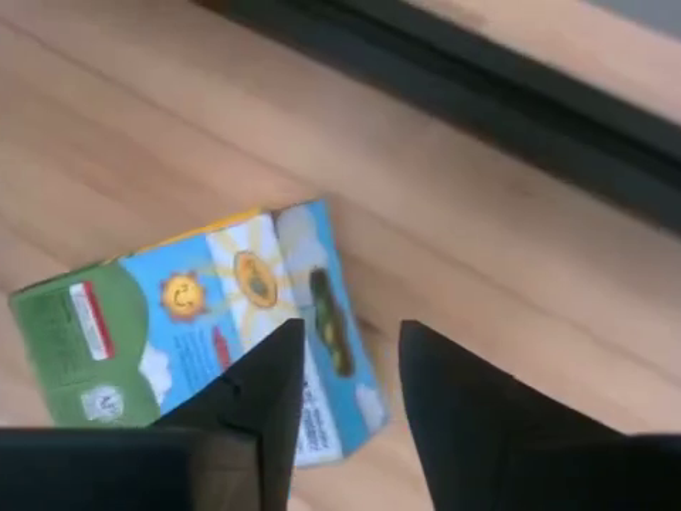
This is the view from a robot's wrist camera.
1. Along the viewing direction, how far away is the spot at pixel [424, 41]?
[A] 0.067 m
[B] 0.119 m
B
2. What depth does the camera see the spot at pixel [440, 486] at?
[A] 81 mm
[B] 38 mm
A
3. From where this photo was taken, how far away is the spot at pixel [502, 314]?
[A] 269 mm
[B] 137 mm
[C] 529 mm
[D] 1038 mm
B
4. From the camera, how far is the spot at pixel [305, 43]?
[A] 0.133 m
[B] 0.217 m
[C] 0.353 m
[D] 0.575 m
A
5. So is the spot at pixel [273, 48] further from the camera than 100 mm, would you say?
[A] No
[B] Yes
B
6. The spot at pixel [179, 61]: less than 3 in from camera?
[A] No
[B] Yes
A
